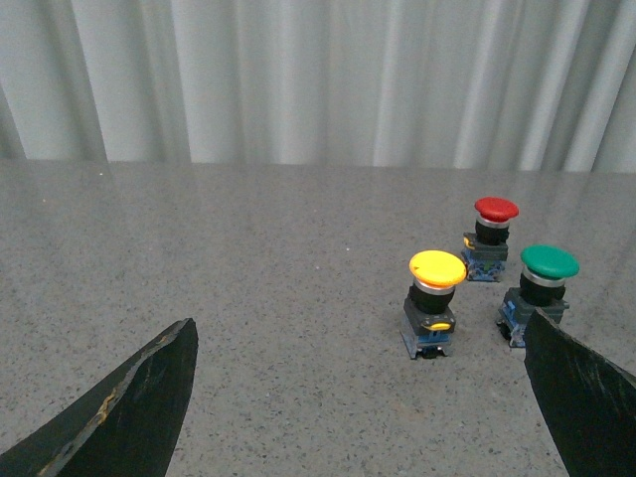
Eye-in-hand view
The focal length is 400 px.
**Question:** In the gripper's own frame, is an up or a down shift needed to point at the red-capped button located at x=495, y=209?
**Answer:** Down.

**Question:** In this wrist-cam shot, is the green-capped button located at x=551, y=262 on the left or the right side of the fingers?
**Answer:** Right.

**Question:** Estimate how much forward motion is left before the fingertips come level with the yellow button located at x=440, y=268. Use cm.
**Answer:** 14.8 centimeters.

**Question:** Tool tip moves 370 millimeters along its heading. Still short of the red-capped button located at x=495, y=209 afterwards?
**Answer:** No.

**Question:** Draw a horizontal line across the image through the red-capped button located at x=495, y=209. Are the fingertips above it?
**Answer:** No.

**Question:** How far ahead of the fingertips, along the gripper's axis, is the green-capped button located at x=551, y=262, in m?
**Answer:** 0.156 meters.

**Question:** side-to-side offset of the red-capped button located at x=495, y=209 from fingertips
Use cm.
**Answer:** Right: 15.0 centimeters.

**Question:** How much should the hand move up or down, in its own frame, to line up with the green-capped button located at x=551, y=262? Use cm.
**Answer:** Down: 8.0 centimeters.

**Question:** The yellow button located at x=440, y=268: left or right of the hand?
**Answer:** Right.

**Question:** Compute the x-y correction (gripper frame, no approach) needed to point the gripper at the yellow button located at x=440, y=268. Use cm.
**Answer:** Right: 7.5 centimeters / down: 8.0 centimeters.

